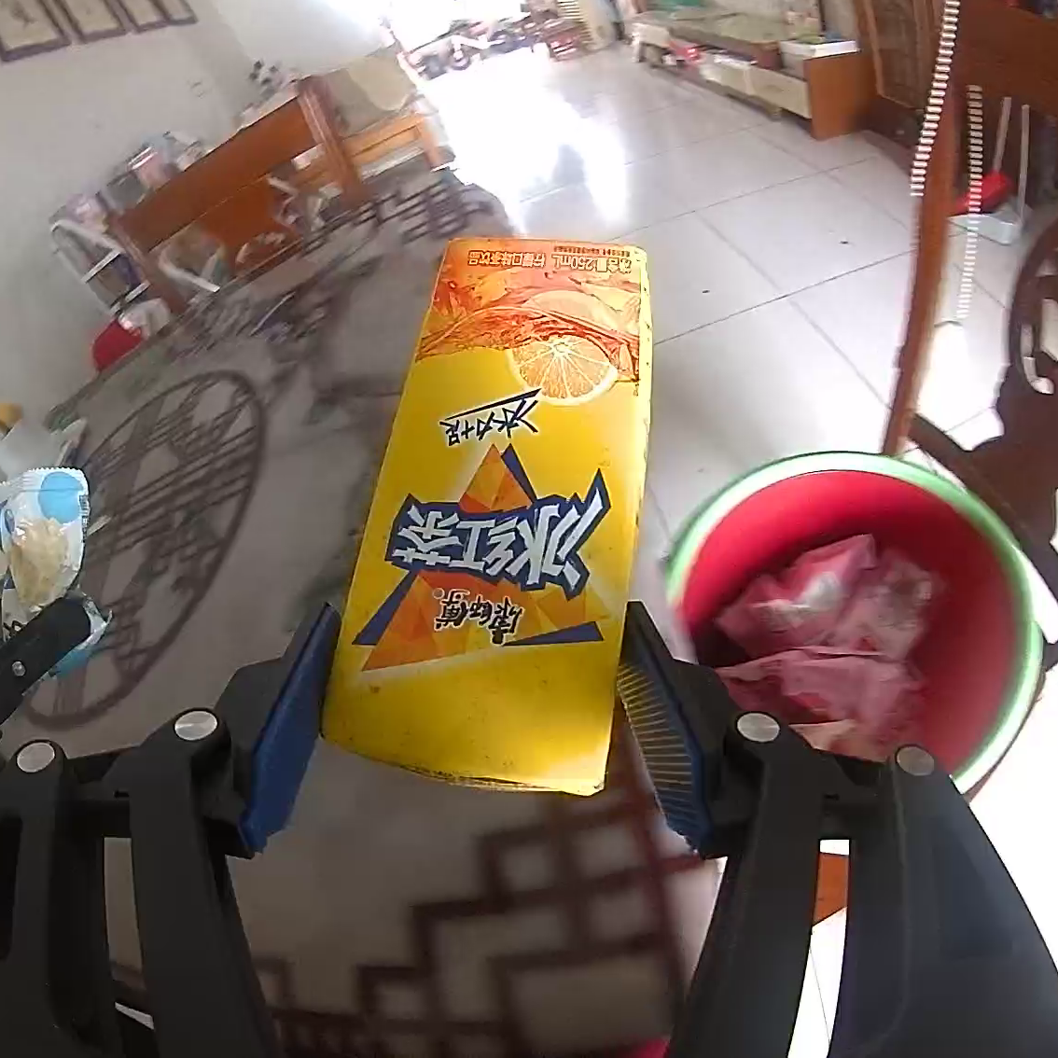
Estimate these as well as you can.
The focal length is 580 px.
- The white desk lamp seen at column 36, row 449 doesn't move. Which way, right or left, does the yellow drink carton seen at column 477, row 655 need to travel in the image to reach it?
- left
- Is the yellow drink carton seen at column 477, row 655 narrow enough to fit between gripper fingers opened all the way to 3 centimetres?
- no
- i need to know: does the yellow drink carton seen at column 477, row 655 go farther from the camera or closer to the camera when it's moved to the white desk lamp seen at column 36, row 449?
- farther
